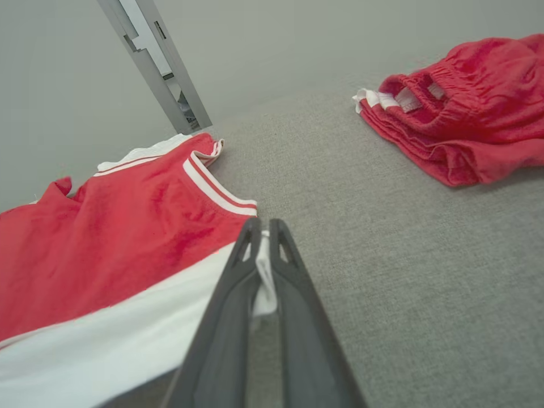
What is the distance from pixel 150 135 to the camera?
703mm

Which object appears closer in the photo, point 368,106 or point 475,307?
point 475,307

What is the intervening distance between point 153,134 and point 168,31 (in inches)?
9.69

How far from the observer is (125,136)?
69.3cm

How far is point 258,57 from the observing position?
24.54 inches

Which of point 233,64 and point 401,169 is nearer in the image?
point 401,169

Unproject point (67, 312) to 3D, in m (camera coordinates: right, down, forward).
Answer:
(-0.149, 0.079, 0.191)

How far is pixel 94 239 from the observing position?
0.783ft

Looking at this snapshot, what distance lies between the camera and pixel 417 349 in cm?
13.0

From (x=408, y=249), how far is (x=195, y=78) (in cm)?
61.9

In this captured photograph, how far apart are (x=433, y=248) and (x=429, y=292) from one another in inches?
1.09

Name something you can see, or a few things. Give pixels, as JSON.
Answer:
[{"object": "white cloth", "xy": [264, 277]}]

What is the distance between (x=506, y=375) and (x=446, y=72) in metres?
0.21

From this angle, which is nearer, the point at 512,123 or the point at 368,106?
the point at 512,123

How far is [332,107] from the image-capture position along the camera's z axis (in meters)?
0.32

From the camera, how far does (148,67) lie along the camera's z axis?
0.60 metres

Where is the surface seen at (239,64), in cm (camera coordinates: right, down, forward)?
(-7.2, -31.5, 62.7)

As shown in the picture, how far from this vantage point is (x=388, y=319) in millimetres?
141
